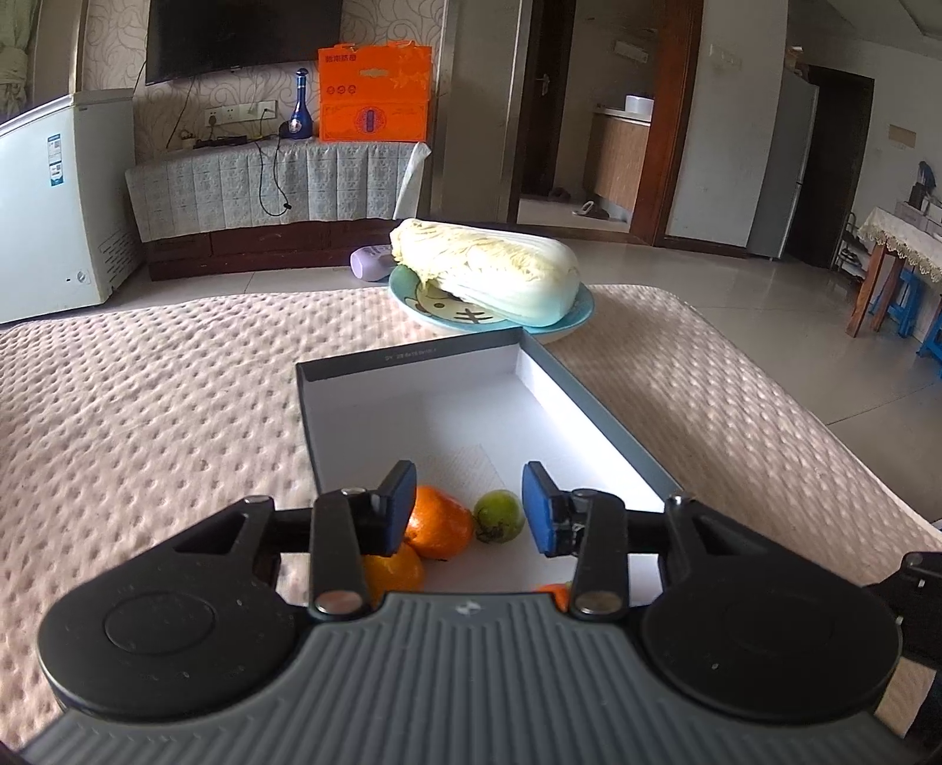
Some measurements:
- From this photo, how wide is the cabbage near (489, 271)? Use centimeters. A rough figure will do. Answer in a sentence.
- The real width of the cabbage near (489, 271) is roughly 8 cm.
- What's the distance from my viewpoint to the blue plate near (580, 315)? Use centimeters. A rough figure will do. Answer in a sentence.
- The range from the camera to the blue plate near (580, 315) is 41 cm.
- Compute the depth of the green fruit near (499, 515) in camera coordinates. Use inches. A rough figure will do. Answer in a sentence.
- The estimated depth of the green fruit near (499, 515) from the camera is 8 in.
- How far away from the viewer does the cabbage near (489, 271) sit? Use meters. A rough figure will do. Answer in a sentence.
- In camera coordinates, the cabbage near (489, 271) has a depth of 0.39 m.
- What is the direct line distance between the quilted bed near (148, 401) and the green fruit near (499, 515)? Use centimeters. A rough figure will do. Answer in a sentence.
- Taking depth into account, the quilted bed near (148, 401) and the green fruit near (499, 515) are 29 cm apart.
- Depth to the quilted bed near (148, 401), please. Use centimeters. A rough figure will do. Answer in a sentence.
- In this image, the depth of the quilted bed near (148, 401) is roughly 29 cm.
